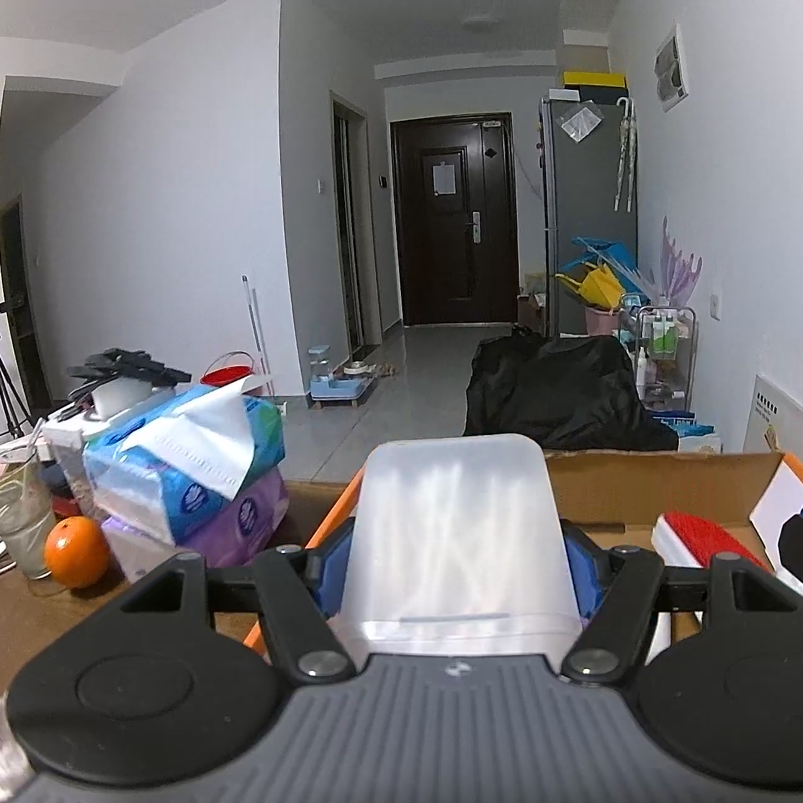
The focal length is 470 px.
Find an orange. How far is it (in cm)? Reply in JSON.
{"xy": [77, 556], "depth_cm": 26.4}
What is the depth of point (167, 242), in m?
2.325
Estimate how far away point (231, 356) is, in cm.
257.6
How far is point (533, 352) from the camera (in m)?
1.392
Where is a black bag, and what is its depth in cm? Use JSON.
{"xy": [567, 393], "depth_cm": 134.9}
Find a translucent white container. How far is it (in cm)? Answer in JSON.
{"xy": [457, 561], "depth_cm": 11.9}
